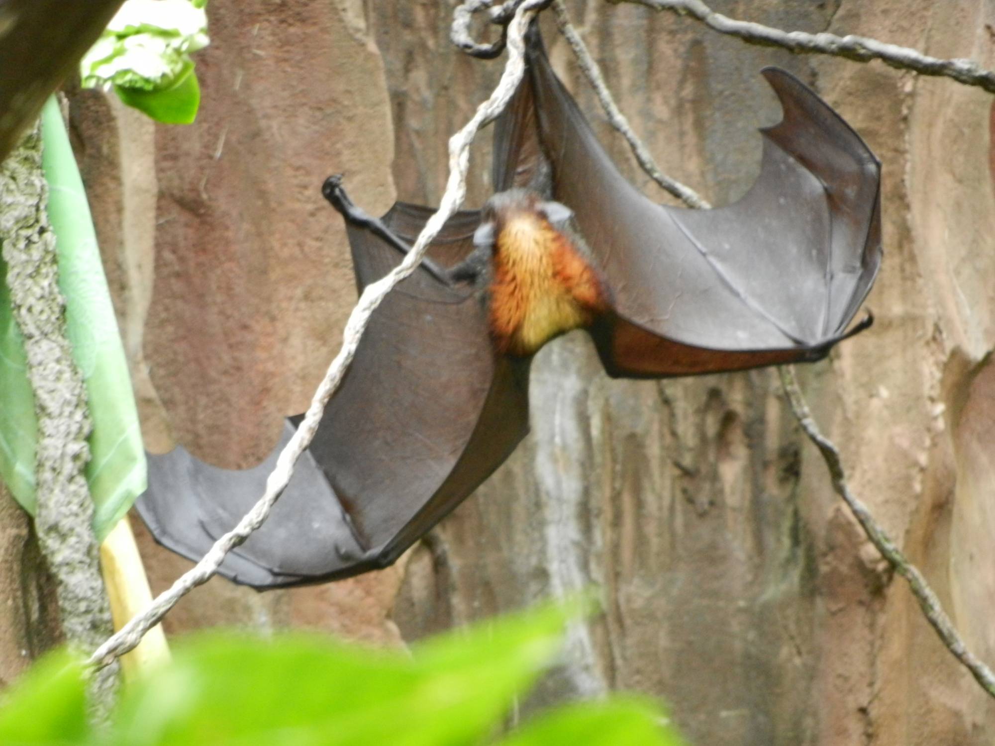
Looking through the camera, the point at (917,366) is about 212 cm away.
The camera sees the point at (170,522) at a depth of 173 cm.
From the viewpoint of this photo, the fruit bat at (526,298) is 166 cm away.
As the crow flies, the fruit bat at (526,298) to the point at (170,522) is 41 cm.
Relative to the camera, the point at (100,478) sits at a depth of 168 cm.
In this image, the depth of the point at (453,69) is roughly 217 cm.
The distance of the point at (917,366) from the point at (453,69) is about 66 cm.
